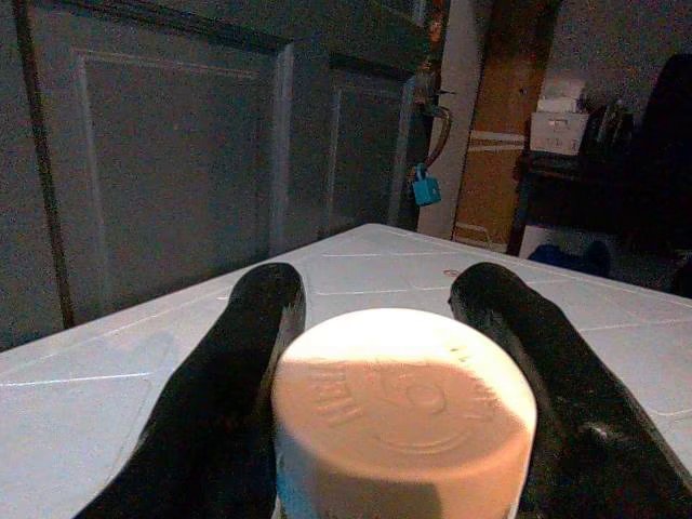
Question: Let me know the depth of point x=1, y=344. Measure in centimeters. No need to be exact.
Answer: 30 centimeters

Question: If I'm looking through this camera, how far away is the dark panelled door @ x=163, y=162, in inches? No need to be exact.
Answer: 15 inches

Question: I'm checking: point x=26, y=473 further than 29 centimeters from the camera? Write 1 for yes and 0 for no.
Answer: 0

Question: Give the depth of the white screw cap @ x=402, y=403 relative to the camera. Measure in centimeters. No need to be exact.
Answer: 6 centimeters

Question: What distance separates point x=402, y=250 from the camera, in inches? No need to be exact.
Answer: 23 inches

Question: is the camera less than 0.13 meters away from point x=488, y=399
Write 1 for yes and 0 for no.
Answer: 1

